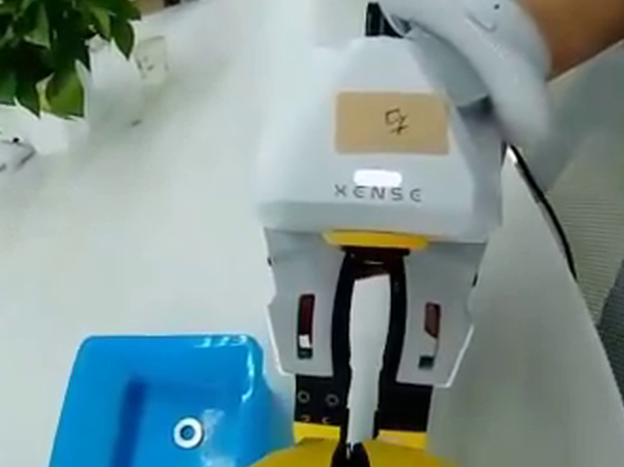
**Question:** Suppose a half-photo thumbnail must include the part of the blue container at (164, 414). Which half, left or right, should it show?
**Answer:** left

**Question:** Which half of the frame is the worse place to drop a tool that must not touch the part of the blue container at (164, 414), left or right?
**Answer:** left

